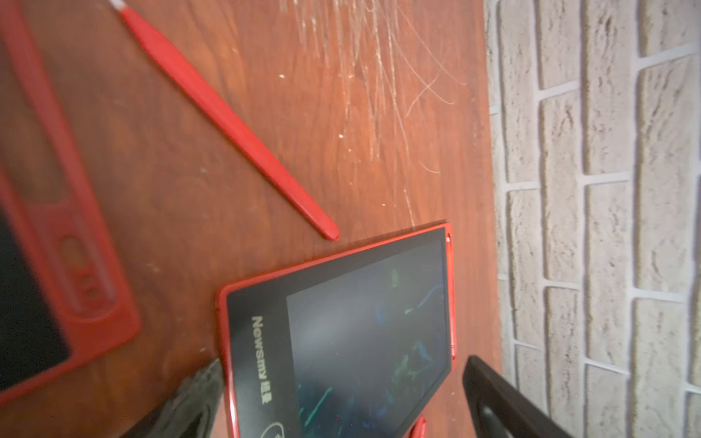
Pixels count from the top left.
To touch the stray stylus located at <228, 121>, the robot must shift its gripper 4 cm left, 8 cm up and 4 cm forward.
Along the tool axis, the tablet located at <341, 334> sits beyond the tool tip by 3 cm.
